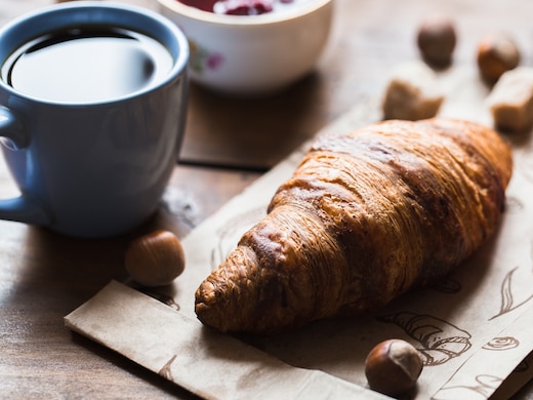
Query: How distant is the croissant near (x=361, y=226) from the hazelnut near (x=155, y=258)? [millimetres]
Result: around 73 millimetres
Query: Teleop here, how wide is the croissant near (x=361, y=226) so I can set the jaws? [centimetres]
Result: around 5.9 centimetres
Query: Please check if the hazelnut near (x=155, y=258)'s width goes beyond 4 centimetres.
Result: no
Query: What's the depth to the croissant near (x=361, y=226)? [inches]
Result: around 17.3 inches
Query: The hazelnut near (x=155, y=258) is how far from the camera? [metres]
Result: around 0.456 metres
